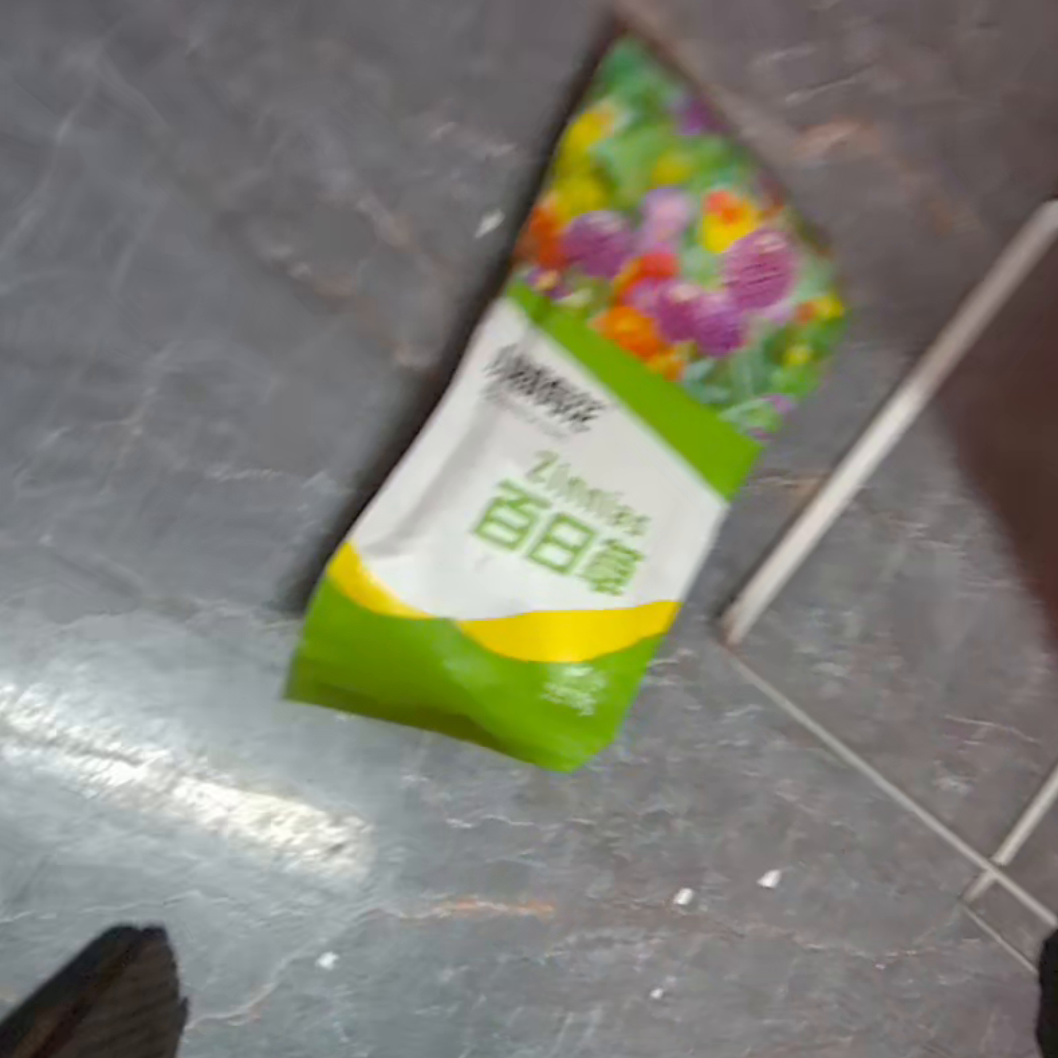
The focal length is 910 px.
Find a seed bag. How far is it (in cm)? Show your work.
Location: (511, 571)
Opposite edges: (435, 730), (747, 151)
Size in the image = √((747 − 435)² + (730 − 151)²) = 658 px
Real size ≈ 17.5 cm
Depth = focal length × real size / size in the image = 910 × 17.5 / 658 = 24.2 cm
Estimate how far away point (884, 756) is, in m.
0.402
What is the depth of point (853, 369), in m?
0.318
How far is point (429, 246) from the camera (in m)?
0.225
